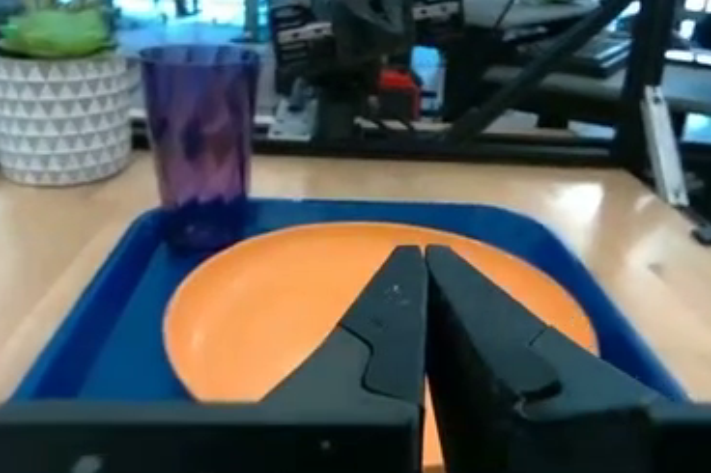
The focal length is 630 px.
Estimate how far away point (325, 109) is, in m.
0.762
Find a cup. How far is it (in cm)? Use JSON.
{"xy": [199, 76], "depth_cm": 45.3}
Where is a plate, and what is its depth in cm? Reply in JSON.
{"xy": [261, 304], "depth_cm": 43.3}
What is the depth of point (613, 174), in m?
0.771
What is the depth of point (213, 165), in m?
0.485
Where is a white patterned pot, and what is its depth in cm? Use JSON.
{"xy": [58, 101], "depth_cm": 60.4}
